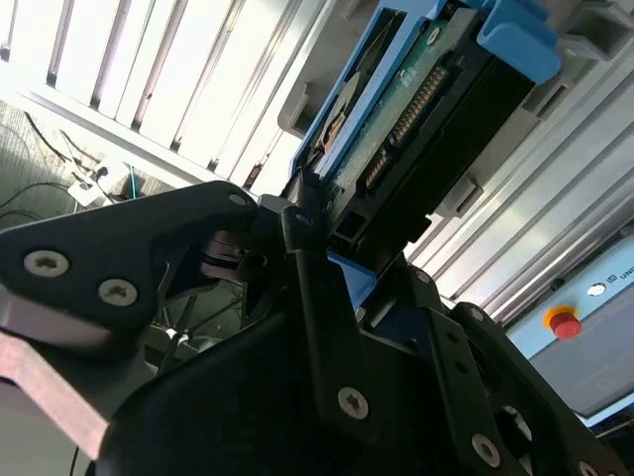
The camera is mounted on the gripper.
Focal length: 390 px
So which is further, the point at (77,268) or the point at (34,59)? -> The point at (34,59)
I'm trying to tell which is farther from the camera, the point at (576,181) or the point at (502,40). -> The point at (576,181)
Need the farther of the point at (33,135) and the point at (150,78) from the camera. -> The point at (33,135)
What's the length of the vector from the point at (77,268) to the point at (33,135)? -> 1502 mm
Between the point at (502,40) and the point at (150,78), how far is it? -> 343 mm
